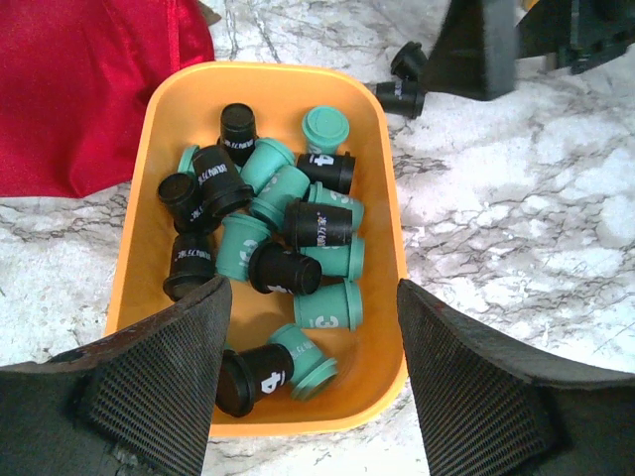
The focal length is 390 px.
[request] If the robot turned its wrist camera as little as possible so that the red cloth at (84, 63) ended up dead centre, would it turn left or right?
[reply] left
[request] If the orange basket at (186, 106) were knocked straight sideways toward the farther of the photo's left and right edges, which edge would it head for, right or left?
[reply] right
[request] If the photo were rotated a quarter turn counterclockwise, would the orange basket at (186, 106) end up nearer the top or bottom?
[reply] bottom
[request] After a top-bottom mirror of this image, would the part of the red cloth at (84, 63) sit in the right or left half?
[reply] left
